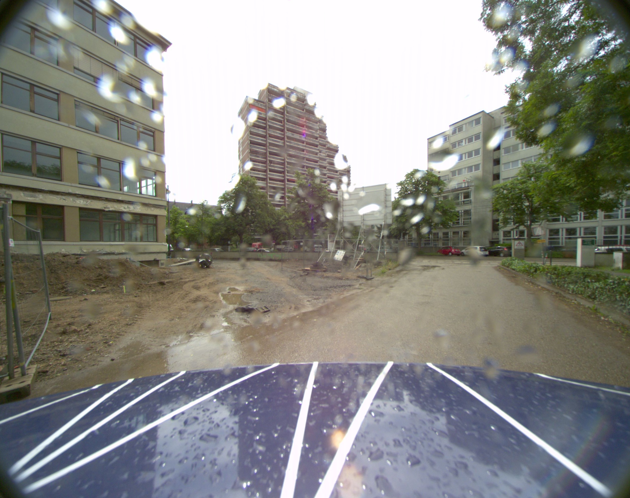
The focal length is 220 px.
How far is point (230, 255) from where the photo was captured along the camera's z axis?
30.0m

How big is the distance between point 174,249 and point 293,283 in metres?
44.0

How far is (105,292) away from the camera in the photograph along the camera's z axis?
831cm

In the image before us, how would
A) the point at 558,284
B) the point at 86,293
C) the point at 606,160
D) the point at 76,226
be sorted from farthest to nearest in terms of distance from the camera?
the point at 76,226, the point at 86,293, the point at 558,284, the point at 606,160

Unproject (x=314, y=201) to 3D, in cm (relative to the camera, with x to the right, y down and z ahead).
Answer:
(-17, -569, 2531)

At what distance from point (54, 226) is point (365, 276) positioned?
26.0 meters

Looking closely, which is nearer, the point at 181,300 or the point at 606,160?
the point at 606,160

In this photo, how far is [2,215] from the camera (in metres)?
13.6

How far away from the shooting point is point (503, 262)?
14065 millimetres

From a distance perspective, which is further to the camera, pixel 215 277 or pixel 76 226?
pixel 76 226

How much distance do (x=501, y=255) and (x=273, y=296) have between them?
3581 cm

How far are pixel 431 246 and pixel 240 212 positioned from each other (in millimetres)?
36822

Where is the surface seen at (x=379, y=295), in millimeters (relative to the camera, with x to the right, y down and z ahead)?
(2181, 1519, 7611)

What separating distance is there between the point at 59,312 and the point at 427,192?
38.2 metres

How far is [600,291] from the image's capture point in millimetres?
4812

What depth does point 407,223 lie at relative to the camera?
1362 inches

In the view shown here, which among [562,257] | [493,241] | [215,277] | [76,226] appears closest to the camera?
[215,277]

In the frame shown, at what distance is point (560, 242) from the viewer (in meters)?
35.7

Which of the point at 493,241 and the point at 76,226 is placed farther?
the point at 493,241

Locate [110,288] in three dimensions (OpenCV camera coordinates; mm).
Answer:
(-8547, 1533, 9178)

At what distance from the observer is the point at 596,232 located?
32689 mm

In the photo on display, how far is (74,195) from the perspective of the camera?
636 inches

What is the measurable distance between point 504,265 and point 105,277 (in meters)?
21.2
